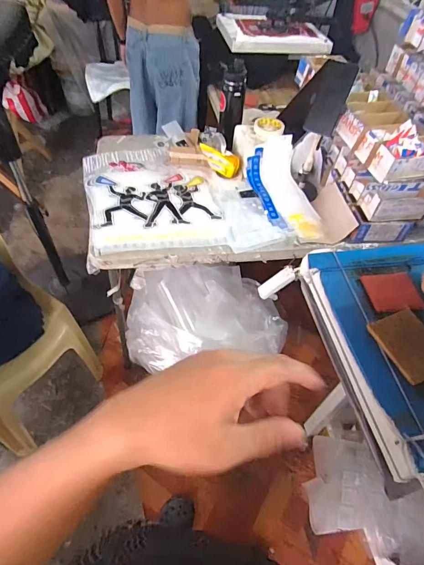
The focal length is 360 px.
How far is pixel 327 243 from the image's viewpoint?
3.373 ft

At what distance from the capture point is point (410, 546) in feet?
3.066

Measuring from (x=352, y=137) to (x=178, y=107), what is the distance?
3.161ft

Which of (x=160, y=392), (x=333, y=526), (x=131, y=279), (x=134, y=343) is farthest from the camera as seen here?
(x=131, y=279)

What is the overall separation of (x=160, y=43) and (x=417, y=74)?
101.3cm

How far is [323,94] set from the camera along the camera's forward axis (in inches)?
34.90

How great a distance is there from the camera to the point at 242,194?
45.19 inches

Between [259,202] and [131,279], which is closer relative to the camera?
[259,202]

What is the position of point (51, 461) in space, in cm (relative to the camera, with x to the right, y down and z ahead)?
(-11.0, 12.3, 24.6)

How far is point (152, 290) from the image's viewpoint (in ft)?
3.951

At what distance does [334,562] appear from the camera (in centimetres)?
117.3

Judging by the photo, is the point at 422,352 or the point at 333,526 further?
the point at 333,526

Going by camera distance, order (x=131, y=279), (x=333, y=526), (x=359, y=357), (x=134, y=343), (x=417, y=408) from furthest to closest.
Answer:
(x=131, y=279) > (x=134, y=343) > (x=333, y=526) > (x=359, y=357) > (x=417, y=408)

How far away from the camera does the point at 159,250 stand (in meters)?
0.964

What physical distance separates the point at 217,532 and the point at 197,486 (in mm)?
157

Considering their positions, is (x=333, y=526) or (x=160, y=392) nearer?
(x=160, y=392)

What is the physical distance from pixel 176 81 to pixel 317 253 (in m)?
1.273

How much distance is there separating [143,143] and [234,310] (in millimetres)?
684

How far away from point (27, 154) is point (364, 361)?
2.606m

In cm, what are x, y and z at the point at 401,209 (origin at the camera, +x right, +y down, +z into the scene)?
(50.2, -19.4, 94.6)

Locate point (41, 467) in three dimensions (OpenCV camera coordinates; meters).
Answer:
(-0.118, 0.128, 0.246)

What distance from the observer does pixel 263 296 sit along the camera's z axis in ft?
3.628

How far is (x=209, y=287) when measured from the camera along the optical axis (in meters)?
1.245
